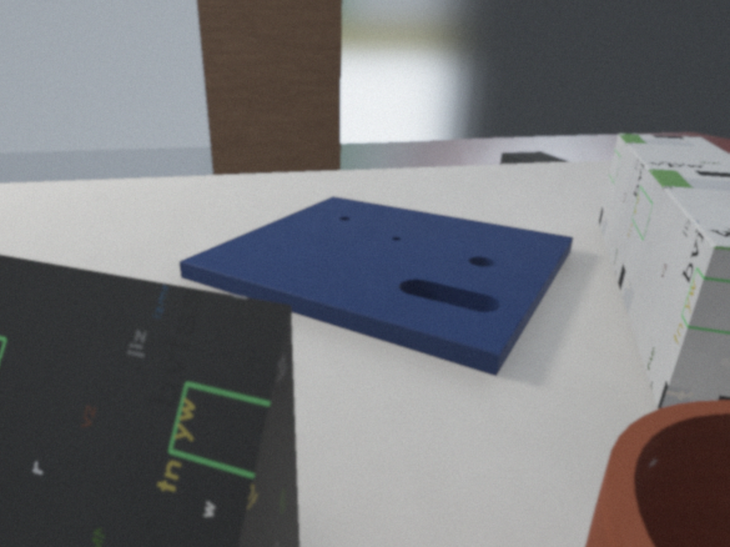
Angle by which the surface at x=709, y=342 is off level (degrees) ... 90°
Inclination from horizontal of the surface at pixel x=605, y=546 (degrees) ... 90°
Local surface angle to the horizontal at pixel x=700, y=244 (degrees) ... 89°
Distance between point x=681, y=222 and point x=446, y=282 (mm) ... 107 millimeters
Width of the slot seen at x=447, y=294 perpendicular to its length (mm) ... 20 millimeters
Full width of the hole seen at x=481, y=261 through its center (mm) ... 15 millimeters
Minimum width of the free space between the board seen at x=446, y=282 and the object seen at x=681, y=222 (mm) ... 23 millimeters
